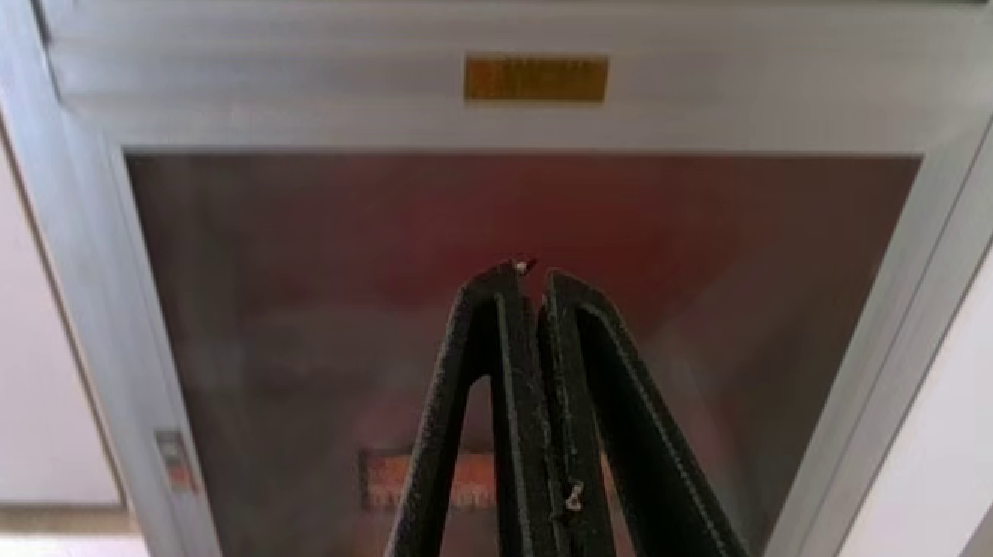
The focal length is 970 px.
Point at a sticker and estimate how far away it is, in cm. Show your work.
Position in the image: (509, 78)
Opposite edges: (465, 80), (607, 80)
Size in the image = 607 − 465 = 142 px
Actual size ≈ 9.2 cm
Depth = focal length × actual size ÷ size in the image = 970 × 9.2 ÷ 142 = 62.8 cm
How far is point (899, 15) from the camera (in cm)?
60.4
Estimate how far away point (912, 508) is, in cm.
81.4
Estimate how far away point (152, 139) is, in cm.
65.3
